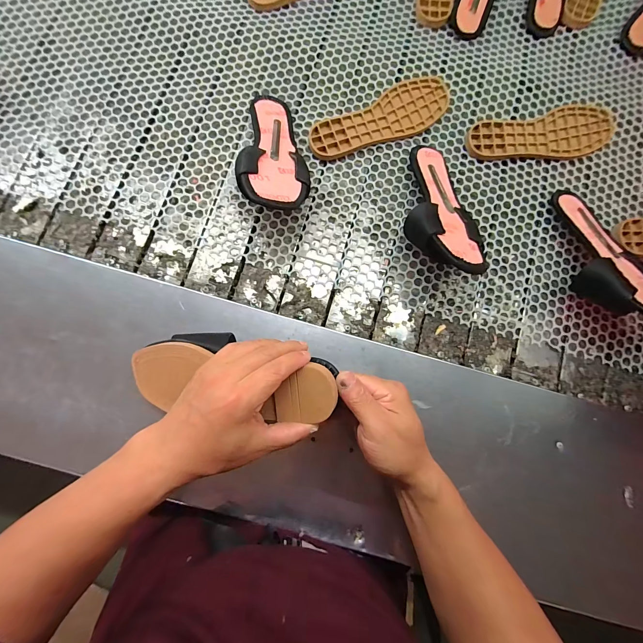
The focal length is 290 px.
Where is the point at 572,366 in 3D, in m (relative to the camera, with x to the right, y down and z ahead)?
(0.349, 0.063, 0.402)

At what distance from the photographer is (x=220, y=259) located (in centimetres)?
39.8

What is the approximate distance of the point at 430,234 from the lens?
335mm

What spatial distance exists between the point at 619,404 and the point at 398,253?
363 millimetres

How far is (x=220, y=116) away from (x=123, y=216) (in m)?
0.20

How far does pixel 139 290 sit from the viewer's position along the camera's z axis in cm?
35.8

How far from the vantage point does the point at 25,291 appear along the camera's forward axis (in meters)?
0.36

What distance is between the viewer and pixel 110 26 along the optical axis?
17.31 inches

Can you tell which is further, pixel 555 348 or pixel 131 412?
pixel 555 348

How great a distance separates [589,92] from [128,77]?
0.72 metres

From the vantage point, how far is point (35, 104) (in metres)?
0.42

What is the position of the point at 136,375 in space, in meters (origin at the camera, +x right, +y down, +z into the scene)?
(-0.205, 0.059, 0.320)

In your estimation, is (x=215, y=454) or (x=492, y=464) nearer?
(x=215, y=454)

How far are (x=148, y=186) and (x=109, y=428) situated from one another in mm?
321

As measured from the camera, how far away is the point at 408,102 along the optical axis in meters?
0.44

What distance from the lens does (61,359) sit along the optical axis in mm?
347

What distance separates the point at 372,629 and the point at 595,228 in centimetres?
54.5

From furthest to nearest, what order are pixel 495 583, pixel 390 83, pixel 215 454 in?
pixel 390 83 > pixel 495 583 > pixel 215 454

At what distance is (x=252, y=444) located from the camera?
0.753 ft

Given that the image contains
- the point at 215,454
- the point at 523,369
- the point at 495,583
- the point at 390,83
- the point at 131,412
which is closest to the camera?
the point at 215,454

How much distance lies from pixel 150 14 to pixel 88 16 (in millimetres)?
92

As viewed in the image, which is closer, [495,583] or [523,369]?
[495,583]

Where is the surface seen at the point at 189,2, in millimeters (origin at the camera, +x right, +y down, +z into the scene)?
(-206, -497, 451)
